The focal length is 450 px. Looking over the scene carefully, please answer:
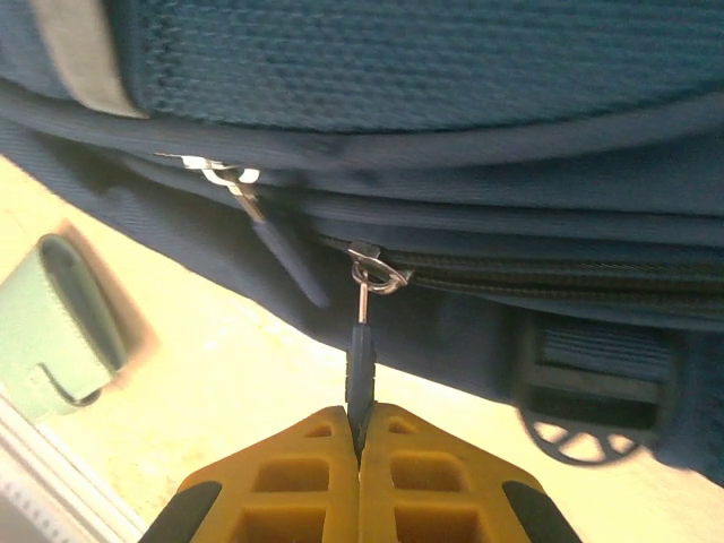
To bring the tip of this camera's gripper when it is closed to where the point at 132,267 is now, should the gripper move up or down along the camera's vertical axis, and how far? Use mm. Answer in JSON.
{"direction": "up", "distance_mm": 34}

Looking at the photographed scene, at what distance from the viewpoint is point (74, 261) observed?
220mm

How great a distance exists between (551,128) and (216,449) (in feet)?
0.772

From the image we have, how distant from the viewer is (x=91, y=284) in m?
0.222

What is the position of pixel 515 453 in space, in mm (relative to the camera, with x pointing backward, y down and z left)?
(-166, 69, -59)

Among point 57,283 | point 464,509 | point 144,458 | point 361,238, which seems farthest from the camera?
point 144,458

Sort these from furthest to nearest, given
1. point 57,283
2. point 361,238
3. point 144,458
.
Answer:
point 144,458
point 57,283
point 361,238

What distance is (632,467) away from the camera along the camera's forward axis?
15.1 centimetres

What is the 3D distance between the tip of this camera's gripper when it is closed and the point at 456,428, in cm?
9.1

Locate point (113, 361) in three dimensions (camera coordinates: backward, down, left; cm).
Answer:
(-21.5, 4.5, 12.0)

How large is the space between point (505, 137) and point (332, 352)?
0.134 metres

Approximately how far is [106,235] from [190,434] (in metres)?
0.114

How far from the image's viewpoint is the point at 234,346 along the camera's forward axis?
0.670 ft

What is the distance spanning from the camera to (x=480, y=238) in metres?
0.091

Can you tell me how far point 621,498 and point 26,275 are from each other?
0.900ft

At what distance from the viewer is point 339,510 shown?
57 millimetres

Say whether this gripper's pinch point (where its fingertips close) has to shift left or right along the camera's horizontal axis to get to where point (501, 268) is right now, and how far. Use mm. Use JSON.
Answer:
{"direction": "right", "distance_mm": 29}

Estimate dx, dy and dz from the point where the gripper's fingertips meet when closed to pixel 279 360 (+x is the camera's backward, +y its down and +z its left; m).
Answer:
(-0.102, 0.006, 0.036)

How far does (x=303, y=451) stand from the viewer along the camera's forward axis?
72 mm

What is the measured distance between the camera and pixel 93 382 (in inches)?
8.66

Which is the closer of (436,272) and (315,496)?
(315,496)

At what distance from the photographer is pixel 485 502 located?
58mm

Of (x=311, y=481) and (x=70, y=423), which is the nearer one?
(x=311, y=481)

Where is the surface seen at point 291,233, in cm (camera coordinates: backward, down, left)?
(-9.8, -0.8, 1.5)

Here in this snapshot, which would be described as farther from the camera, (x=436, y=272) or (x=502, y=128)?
(x=436, y=272)

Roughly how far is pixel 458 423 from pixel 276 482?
0.378 ft

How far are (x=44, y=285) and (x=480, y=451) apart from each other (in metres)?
0.220
